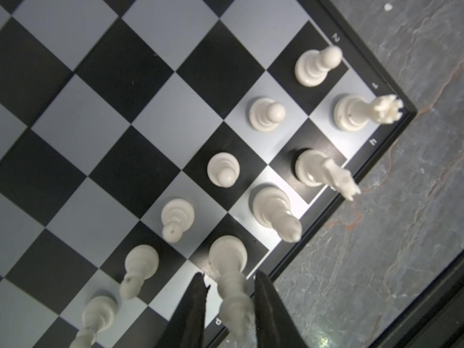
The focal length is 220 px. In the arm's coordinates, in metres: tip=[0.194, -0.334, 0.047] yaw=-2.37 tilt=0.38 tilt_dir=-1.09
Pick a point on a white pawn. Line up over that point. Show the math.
White pawn: at (315, 63)
Spot straight below the gripper: (229, 283)
Offset right in the picture ≈ 0.040 m
Offset up in the picture ≈ 0.088 m
Picture right, in the arm's axes = (cos(yaw), sin(yaw)) = (cos(-2.37), sin(-2.37)) = (-0.717, -0.697)
Picture up, in the arm's axes = (-sin(yaw), cos(yaw)) = (0.697, -0.717)
Move = offset right × picture right + offset up × picture up = 0.040 × (-0.717, -0.697) + 0.088 × (0.697, -0.717) = (0.033, -0.091) m
Target = tip + move = (0.194, -0.334) + (0.033, -0.091) = (0.227, -0.425) m
Length of the move = √(0.033² + (-0.091)²) = 0.097 m
Lined up before moving (within 0.02 m)? 0.097 ≥ 0.02, so no
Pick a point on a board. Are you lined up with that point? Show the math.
Board: at (94, 71)
Spot straight below the gripper: (229, 283)
Offset right in the picture ≈ -0.060 m
Offset up in the picture ≈ 0.086 m
Picture right, in the arm's axes = (cos(yaw), sin(yaw)) = (cos(-2.37), sin(-2.37)) = (-0.717, -0.697)
Picture up, in the arm's axes = (-sin(yaw), cos(yaw)) = (0.697, -0.717)
Move = offset right × picture right + offset up × picture up = -0.060 × (-0.717, -0.697) + 0.086 × (0.697, -0.717) = (0.103, -0.020) m
Target = tip + move = (0.194, -0.334) + (0.103, -0.020) = (0.297, -0.354) m
Length of the move = √(0.103² + (-0.020)²) = 0.105 m
Lined up (within 0.02 m)? 0.105 ≥ 0.02, so no
